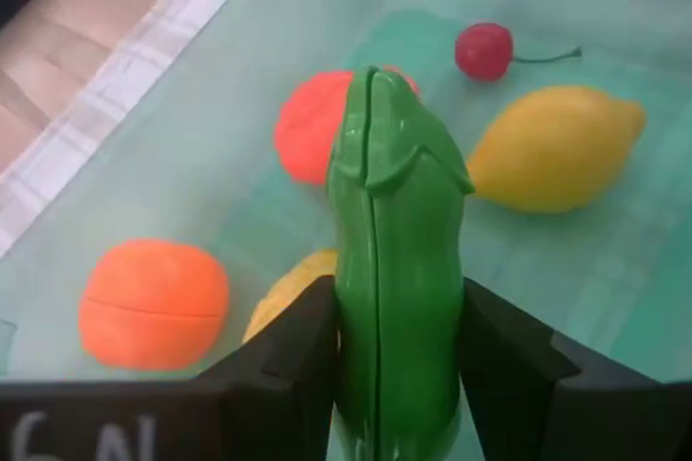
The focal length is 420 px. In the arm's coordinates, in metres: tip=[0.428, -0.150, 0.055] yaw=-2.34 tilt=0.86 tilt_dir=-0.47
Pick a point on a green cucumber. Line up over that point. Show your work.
Green cucumber: at (394, 231)
Spot straight below the gripper: (401, 296)
Gap right in the image ≈ 0.006 m
Gap up in the image ≈ 0.003 m
Image right, in the arm's axes = (cos(yaw), sin(yaw)) = (cos(-2.34), sin(-2.34)) = (-0.696, -0.718)
Image up, in the arm's axes = (-sin(yaw), cos(yaw)) = (0.718, -0.696)
Move = gap right · image right + gap up · image up = 0.006 · (-0.696, -0.718) + 0.003 · (0.718, -0.696) = (-0.002, -0.006) m
Target = tip + move = (0.428, -0.150) + (-0.002, -0.006) = (0.426, -0.156) m
Distance to move = √((-0.002)² + (-0.006)²) = 0.006 m
Lined up already (within 0.02 m)? 0.006 < 0.02, so yes
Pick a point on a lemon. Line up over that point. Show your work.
Lemon: at (555, 146)
Spot straight below the gripper: (401, 296)
Gap right in the image ≈ 0.050 m
Gap up in the image ≈ 0.054 m
Image right, in the arm's axes = (cos(yaw), sin(yaw)) = (cos(-2.34), sin(-2.34)) = (-0.696, -0.718)
Image up, in the arm's axes = (-sin(yaw), cos(yaw)) = (0.718, -0.696)
Move = gap right · image right + gap up · image up = 0.050 · (-0.696, -0.718) + 0.054 · (0.718, -0.696) = (0.004, -0.073) m
Target = tip + move = (0.428, -0.150) + (0.004, -0.073) = (0.432, -0.223) m
Distance to move = √(0.004² + (-0.073)²) = 0.073 m
Lined up already (within 0.02 m)? 0.073 ≥ 0.02, so no
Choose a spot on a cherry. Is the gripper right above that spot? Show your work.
Cherry: at (485, 48)
Spot straight below the gripper: (401, 296)
Gap right in the image ≈ 0.034 m
Gap up in the image ≈ 0.115 m
Image right, in the arm's axes = (cos(yaw), sin(yaw)) = (cos(-2.34), sin(-2.34)) = (-0.696, -0.718)
Image up, in the arm's axes = (-sin(yaw), cos(yaw)) = (0.718, -0.696)
Move = gap right · image right + gap up · image up = 0.034 · (-0.696, -0.718) + 0.115 · (0.718, -0.696) = (0.059, -0.104) m
Target = tip + move = (0.428, -0.150) + (0.059, -0.104) = (0.487, -0.254) m
Distance to move = √(0.059² + (-0.104)²) = 0.120 m
Lined up (within 0.02 m)? 0.120 ≥ 0.02, so no
